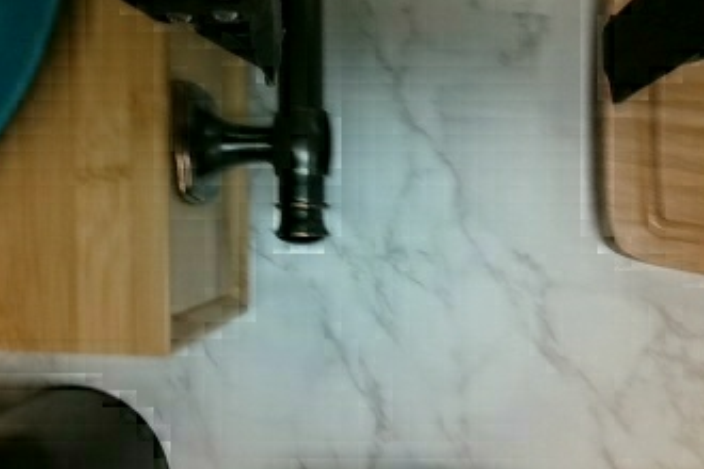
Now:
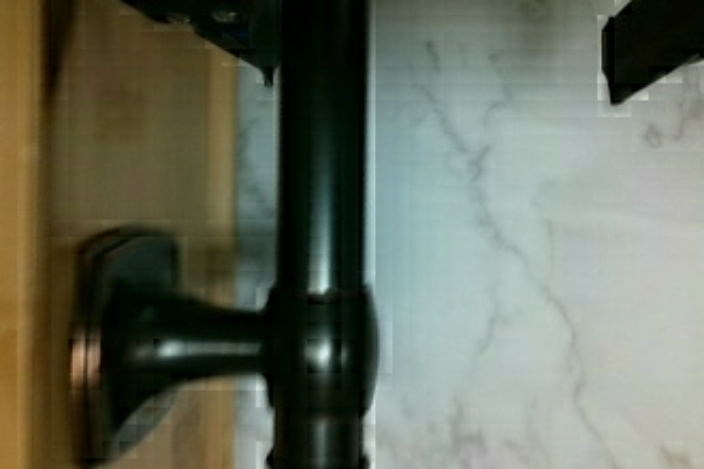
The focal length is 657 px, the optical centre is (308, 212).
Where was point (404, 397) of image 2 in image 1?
[355, 227]
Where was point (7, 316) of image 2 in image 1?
[155, 94]
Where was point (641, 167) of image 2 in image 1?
[496, 77]
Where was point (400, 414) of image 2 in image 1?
[352, 238]
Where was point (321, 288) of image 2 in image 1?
[301, 107]
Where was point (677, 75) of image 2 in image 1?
[516, 21]
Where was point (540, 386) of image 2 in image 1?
[439, 215]
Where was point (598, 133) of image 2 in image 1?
[471, 57]
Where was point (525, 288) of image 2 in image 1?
[429, 154]
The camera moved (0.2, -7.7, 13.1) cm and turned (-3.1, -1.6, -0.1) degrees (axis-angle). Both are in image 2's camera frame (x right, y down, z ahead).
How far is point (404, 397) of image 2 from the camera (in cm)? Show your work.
Match in image 1: (355, 227)
Lens distortion: small
Without the rotation = (355, 227) rotated by (3.1, 1.6, 0.1) degrees = (374, 192)
Shift in y = 192 - 397 = -205 px
Pixels from centre = 192 - 212 = -20 px
Depth = (focal length × move down - pixels from centre × move ahead) / shift = (657 × (-7.7) - (-20) × 13.1) / (-205) = (-5058.9 - (-262)) / (-205) = -4796.9 / (-205) = 23.4 cm
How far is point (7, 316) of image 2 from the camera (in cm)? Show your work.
Match in image 1: (155, 94)
Lens distortion: small
Without the rotation = (155, 94) rotated by (3.1, 1.6, 0.1) degrees = (173, 57)
Shift in y = 57 - 316 = -259 px
Pixels from centre = 57 - 212 = -155 px
Depth = (focal length × move down - pixels from centre × move ahead) / shift = (657 × (-7.7) - (-155) × 13.1) / (-259) = (-5058.9 - (-2030.5)) / (-259) = -3028.4 / (-259) = 11.7 cm
